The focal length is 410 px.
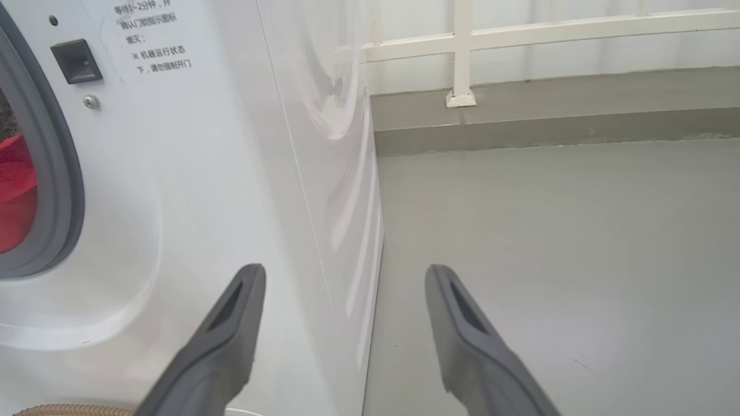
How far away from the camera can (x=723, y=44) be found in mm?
1103

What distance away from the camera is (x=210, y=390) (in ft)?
0.22

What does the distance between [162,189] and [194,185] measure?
2.4cm

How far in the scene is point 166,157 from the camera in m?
0.22

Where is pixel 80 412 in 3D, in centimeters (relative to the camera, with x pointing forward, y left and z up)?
(40.1, 31.6, -22.4)

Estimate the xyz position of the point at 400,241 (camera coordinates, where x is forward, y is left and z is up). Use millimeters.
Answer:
(795, -57, -66)

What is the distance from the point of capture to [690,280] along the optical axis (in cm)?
64.6

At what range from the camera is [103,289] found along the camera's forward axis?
0.33 metres

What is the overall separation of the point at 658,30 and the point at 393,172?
69.4cm

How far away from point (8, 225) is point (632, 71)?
1383 millimetres

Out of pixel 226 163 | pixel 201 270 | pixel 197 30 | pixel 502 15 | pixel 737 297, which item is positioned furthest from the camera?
pixel 502 15

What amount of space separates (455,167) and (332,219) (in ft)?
2.18

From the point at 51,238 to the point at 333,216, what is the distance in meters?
0.24

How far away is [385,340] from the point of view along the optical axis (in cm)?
61.0

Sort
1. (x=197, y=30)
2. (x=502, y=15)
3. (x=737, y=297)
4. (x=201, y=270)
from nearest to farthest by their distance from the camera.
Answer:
(x=197, y=30), (x=201, y=270), (x=737, y=297), (x=502, y=15)

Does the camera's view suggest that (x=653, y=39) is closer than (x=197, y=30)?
No

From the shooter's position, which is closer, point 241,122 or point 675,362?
point 241,122

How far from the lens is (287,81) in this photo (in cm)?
26.8

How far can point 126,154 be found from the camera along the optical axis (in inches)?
9.66

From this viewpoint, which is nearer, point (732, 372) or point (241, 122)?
point (241, 122)

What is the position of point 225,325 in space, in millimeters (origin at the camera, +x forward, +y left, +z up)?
(80, 30, -24)

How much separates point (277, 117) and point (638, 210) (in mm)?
789

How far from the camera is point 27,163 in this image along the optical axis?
10.62 inches
